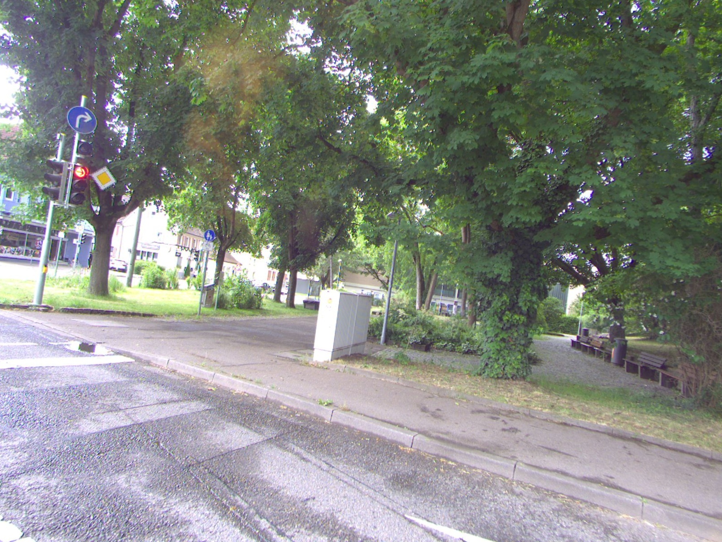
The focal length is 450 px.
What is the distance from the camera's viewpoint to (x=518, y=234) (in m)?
8.32

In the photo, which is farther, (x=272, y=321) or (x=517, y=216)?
(x=272, y=321)

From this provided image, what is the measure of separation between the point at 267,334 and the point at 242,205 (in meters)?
24.2

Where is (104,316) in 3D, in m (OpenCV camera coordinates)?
(-6.64, 1.14, 11.47)

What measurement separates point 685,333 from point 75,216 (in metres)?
16.8

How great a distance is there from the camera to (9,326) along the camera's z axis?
8.14 meters

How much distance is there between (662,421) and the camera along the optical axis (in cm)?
680

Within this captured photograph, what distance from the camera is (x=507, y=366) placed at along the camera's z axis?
8.40m

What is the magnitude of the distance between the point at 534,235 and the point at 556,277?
25.3m

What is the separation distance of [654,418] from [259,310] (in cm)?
1823

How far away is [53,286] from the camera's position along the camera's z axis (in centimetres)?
1869

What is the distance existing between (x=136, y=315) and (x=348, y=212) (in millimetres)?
17908

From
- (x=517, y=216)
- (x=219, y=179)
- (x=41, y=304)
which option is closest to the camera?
(x=517, y=216)

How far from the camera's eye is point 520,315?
8476mm

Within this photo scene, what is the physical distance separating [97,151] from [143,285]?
1716 cm

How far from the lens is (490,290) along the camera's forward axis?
8.74 m

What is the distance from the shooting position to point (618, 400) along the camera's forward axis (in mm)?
8273

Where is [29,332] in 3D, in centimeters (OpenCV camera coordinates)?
(-586, 105, 782)

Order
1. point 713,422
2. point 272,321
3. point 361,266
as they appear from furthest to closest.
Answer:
point 361,266 > point 272,321 > point 713,422

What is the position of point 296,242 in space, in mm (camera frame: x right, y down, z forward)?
(-3930, -1674, 27306)

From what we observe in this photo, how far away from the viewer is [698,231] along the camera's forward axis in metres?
6.45

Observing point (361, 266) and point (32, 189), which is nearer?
point (32, 189)

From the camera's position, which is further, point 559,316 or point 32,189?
point 559,316
